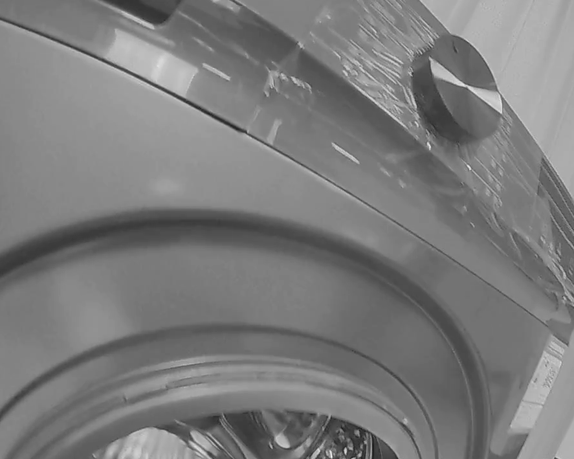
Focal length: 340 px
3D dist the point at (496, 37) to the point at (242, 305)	1.214 metres
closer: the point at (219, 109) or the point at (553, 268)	the point at (219, 109)
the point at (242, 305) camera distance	0.156 metres
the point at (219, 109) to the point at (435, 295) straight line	0.146 metres
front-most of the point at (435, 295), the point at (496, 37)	the point at (435, 295)
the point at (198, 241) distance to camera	0.146 metres
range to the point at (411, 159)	0.162 metres
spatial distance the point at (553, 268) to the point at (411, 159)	0.165 metres
